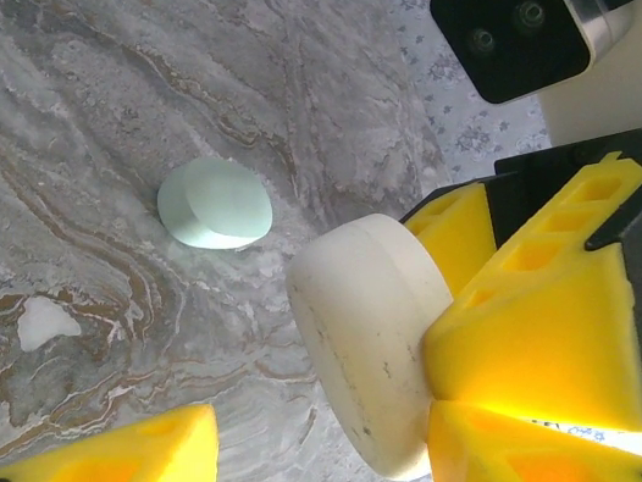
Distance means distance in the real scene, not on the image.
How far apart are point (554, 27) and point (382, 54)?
498mm

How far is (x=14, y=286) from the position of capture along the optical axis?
0.525ft

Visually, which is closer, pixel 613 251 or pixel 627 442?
pixel 613 251

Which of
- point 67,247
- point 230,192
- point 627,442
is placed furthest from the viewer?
point 627,442

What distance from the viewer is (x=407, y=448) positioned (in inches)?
3.74

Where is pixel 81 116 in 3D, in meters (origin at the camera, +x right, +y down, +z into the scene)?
(-0.104, -0.054, 0.205)

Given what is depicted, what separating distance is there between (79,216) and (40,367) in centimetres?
6.1

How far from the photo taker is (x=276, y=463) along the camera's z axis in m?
0.231

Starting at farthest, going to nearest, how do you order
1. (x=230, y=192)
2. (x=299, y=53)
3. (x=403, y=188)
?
1. (x=403, y=188)
2. (x=299, y=53)
3. (x=230, y=192)

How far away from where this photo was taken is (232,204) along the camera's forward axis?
0.227 meters

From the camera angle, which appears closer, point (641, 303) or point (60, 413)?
point (641, 303)

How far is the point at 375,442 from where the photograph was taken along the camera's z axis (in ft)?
0.321

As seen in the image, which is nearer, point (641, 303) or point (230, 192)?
point (641, 303)

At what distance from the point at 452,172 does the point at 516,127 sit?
108 mm

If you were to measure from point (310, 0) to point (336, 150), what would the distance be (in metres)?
0.168

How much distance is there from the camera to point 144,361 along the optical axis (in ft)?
0.628

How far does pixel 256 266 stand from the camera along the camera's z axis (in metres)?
0.268

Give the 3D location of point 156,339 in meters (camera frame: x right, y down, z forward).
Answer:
(-0.069, 0.042, 0.200)

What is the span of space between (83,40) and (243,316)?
15.1 centimetres

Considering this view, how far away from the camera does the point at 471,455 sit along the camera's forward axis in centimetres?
6.8

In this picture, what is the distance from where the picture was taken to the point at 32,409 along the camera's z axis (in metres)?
0.152

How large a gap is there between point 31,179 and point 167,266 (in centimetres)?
6.6

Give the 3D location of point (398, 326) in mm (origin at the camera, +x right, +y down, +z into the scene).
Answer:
(15, 16, 91)
